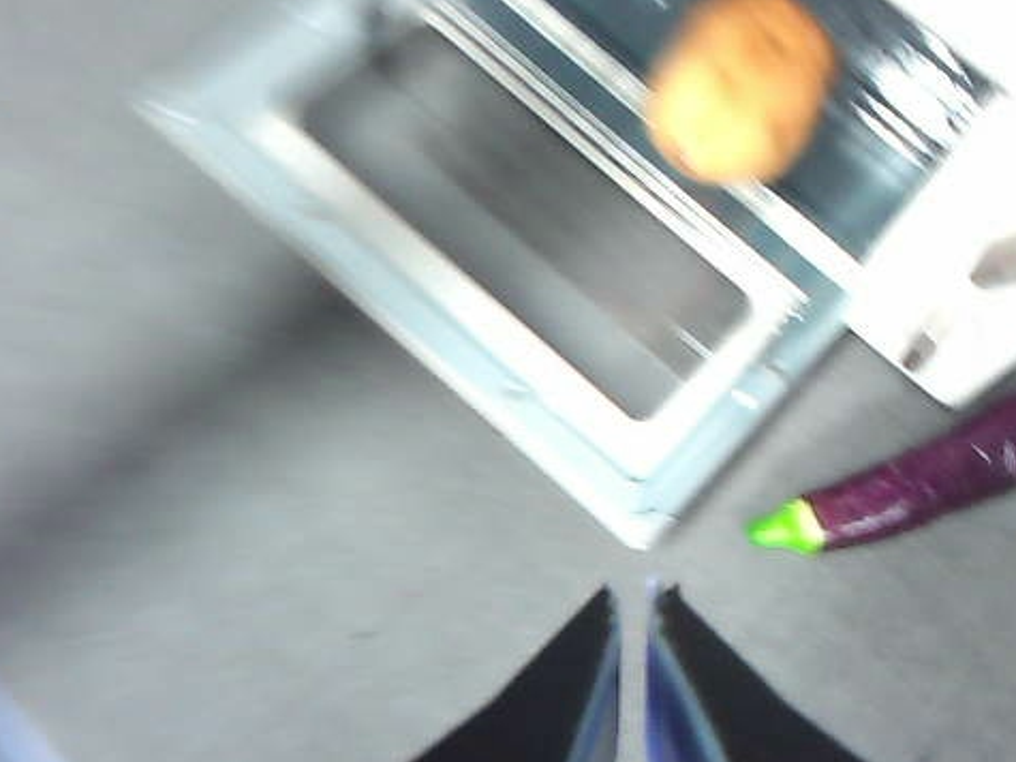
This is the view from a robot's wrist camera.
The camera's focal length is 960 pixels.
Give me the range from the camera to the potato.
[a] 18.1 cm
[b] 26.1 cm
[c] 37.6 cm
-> c
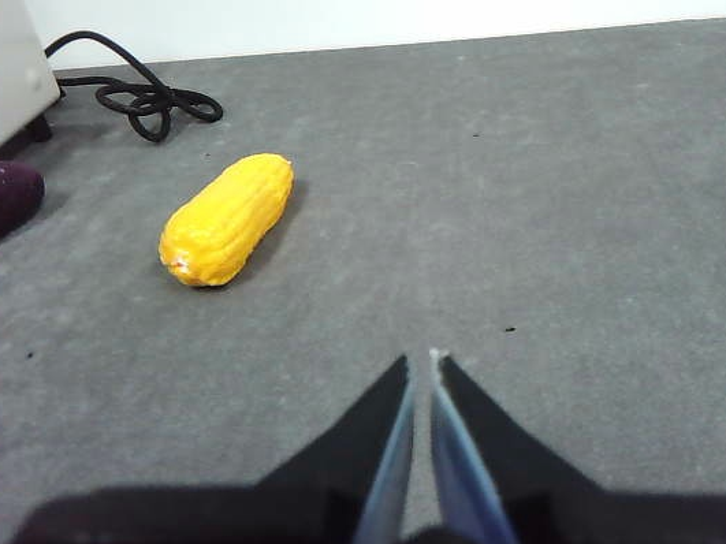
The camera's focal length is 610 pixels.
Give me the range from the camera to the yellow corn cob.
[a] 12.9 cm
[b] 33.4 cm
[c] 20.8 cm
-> b
